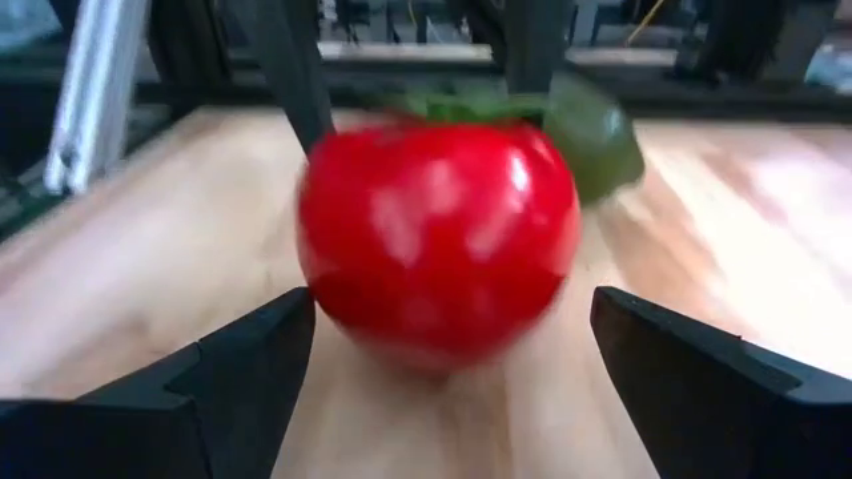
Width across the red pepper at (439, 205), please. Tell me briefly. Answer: A gripper closing on the red pepper at (439, 205) needs an opening of about 2.4 inches.
